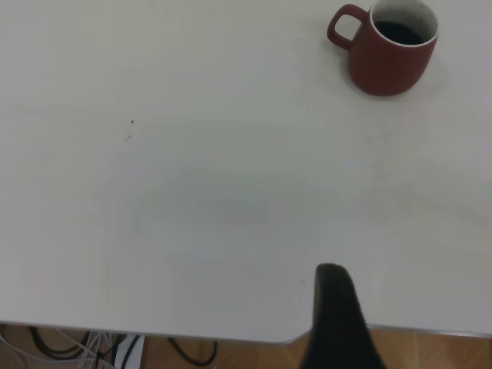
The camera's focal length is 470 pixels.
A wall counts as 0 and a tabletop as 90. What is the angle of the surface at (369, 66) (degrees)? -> approximately 2 degrees
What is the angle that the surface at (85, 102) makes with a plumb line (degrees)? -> approximately 90 degrees
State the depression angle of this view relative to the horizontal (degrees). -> approximately 64 degrees
